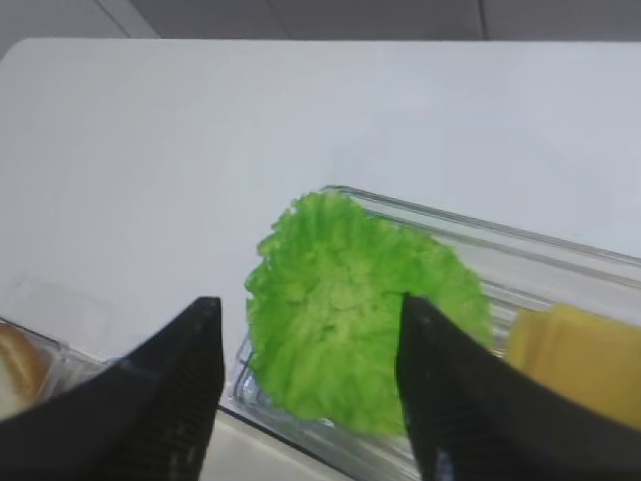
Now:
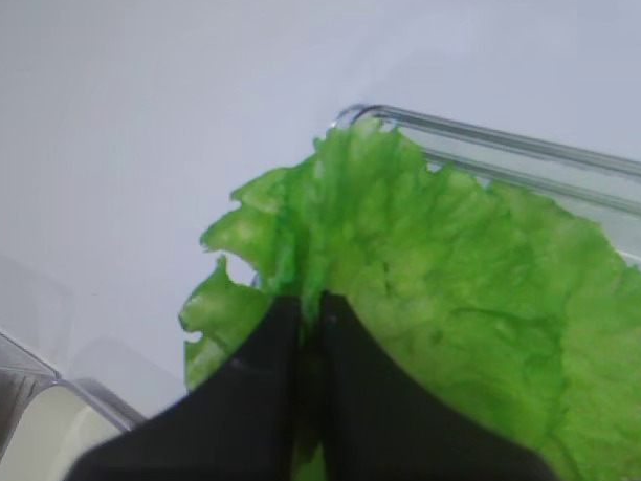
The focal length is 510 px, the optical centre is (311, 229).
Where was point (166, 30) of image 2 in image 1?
[185, 126]
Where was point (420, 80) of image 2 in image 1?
[362, 169]
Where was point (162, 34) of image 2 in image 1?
[183, 128]
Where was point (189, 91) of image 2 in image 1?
[205, 168]
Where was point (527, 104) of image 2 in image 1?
[421, 186]
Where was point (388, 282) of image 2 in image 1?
[349, 276]
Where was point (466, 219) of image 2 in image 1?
[385, 244]
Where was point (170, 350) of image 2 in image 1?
hidden
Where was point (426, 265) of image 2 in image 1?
[365, 266]
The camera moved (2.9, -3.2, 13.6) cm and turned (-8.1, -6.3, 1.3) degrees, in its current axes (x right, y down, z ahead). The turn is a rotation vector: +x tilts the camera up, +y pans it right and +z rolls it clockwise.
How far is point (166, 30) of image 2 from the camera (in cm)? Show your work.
Match in image 1: (185, 126)
Lens distortion: small
Corrected for the turn = (185, 126) rotated by (8.1, 6.3, -1.3) degrees = (236, 54)
Shift in x = 236 - 166 = 70 px
Pixels from centre = 236 - 311 = -75 px
Depth = (focal length × move right - pixels from centre × move ahead) / shift = (510 × 2.9 - (-75) × 13.6) / 70 = (1479 - (-1020)) / 70 = 2499 / 70 = 35.7 cm
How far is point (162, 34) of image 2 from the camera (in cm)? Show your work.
Match in image 1: (183, 128)
Lens distortion: small
Corrected for the turn = (183, 128) rotated by (8.1, 6.3, -1.3) degrees = (234, 56)
Shift in x = 234 - 162 = 72 px
Pixels from centre = 234 - 311 = -77 px
Depth = (focal length × move right - pixels from centre × move ahead) / shift = (510 × 2.9 - (-77) × 13.6) / 72 = (1479 - (-1047.2)) / 72 = 2526.2 / 72 = 35.1 cm
